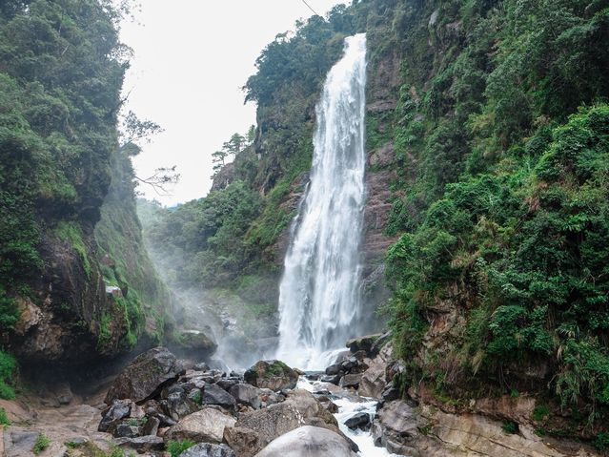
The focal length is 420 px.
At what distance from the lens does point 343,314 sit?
2722 cm

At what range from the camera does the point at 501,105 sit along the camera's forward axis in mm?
15328

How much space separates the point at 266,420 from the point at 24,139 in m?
12.0

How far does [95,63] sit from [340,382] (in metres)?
19.7

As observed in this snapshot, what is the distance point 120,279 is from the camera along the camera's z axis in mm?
20823

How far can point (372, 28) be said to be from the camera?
4093 centimetres

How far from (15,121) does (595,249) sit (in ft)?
57.5

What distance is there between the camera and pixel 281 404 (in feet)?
33.9

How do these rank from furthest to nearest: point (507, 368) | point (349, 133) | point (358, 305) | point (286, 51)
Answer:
point (286, 51)
point (349, 133)
point (358, 305)
point (507, 368)

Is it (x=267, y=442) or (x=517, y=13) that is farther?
(x=517, y=13)

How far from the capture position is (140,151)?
2951 cm

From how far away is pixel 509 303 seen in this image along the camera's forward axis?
857 cm

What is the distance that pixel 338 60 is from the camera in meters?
42.4

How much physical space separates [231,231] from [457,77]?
82.3 ft

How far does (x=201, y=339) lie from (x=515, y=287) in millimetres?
21477

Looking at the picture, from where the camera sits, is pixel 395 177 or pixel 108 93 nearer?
pixel 108 93

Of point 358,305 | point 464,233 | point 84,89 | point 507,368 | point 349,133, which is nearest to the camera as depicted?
point 507,368

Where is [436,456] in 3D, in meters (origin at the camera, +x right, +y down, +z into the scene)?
(2.75, 4.76, 8.85)

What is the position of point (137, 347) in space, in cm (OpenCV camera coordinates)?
(-803, 574, 2042)

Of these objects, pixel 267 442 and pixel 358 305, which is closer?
pixel 267 442

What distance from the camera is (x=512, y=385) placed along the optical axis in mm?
8285

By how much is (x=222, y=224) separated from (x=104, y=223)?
19.9 m

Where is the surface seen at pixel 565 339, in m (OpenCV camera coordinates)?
(4.77, 2.02, 7.74)
